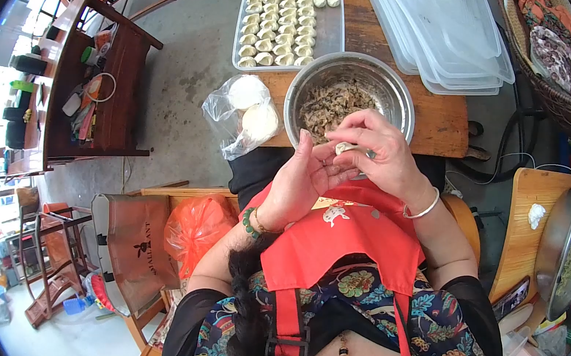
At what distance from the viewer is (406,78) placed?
0.443 m

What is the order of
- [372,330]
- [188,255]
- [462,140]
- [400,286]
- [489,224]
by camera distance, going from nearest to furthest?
1. [372,330]
2. [400,286]
3. [462,140]
4. [188,255]
5. [489,224]

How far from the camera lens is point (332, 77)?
447mm

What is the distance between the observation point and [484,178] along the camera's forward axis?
89.7 centimetres

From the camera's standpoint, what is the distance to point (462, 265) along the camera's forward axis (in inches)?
10.48

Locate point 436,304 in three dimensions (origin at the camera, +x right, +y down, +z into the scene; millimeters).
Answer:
(165, 143, 181)

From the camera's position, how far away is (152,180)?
47.12 inches

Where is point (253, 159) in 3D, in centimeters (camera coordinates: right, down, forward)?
(-7.6, -4.3, 52.5)

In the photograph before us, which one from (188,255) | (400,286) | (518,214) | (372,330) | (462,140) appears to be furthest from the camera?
(188,255)

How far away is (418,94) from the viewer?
0.443m

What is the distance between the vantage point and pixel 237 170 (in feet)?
1.817

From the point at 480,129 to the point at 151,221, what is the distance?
1.612m

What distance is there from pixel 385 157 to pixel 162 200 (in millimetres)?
675

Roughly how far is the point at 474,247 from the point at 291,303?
53.1 cm

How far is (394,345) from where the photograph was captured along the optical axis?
6.00 inches

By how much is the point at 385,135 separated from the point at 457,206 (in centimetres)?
42.9

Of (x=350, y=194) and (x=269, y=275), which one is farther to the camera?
(x=350, y=194)

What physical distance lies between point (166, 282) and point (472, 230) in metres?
0.923

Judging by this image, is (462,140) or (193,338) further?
(462,140)

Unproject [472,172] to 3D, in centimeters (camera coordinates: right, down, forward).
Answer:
(97.9, -3.8, 88.7)

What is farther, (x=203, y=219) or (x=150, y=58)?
(x=150, y=58)

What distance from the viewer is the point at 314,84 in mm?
448

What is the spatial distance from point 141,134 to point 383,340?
1.437 metres
